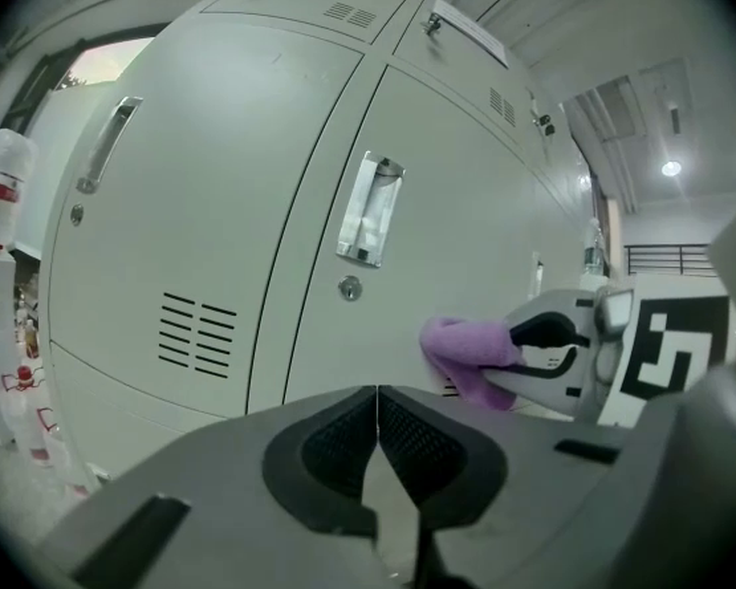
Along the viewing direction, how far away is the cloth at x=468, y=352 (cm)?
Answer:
It's roughly 16.3cm from the lens.
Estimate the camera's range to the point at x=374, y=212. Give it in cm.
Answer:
About 17.3cm.
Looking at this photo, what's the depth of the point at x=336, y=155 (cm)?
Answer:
Roughly 15.5cm from the viewpoint.
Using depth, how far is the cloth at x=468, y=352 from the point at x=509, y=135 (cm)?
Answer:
Best guess: 35.5cm.
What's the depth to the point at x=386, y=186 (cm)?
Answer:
17.4cm.
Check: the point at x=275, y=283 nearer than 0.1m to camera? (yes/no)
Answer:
No.
